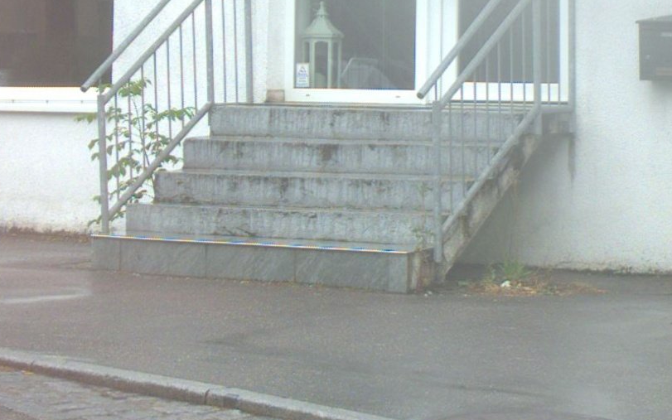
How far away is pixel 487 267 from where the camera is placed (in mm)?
16791

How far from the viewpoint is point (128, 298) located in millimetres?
16147

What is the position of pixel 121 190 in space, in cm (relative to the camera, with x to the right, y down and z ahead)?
(-138, -12, 1833)

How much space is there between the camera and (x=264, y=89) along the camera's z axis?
17.7 m

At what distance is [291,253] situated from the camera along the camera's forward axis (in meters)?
15.5

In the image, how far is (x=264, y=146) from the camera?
16.7m

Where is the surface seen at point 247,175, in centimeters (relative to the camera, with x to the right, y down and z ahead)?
(-52, -20, 1664)

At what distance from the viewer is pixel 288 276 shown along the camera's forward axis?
15544 millimetres

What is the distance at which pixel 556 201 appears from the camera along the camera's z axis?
16.6 meters

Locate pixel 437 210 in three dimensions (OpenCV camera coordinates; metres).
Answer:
(0.55, 0.00, 15.61)

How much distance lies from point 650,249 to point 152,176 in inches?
141

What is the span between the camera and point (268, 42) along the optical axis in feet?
58.0

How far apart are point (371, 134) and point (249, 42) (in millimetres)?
1513

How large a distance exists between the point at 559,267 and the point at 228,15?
281 cm

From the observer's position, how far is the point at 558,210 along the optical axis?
1656 cm

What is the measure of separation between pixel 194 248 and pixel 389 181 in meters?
1.19
